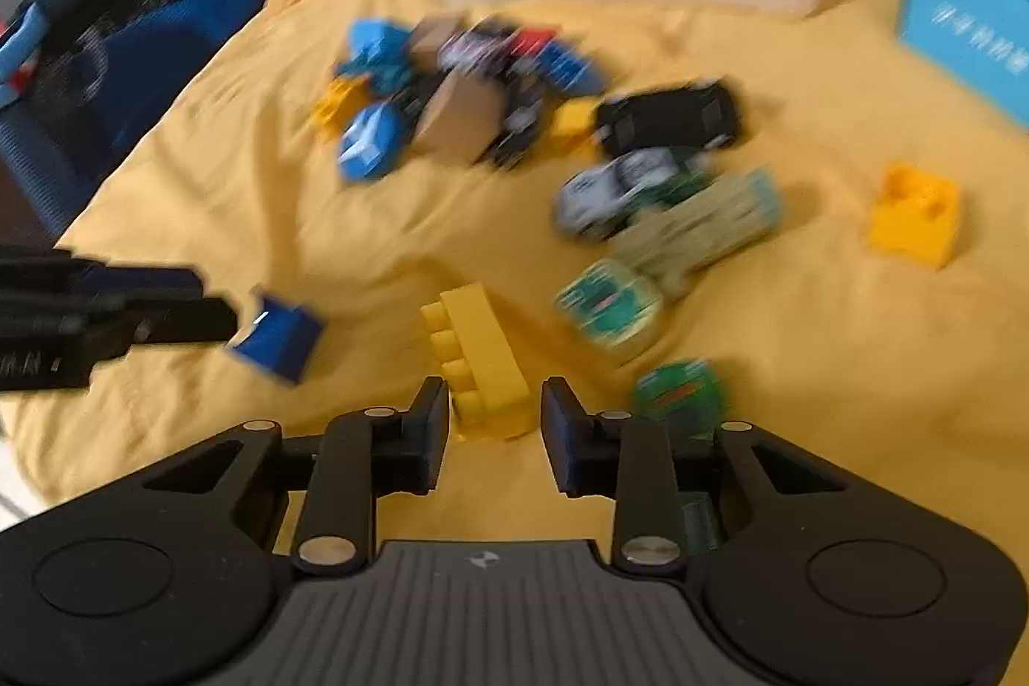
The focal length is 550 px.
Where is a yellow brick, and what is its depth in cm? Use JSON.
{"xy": [476, 363], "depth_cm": 13.4}
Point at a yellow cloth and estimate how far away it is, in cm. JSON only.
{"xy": [944, 386], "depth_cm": 12.6}
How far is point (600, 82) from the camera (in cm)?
24.1
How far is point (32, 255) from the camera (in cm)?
16.1
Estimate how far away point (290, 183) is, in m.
0.27
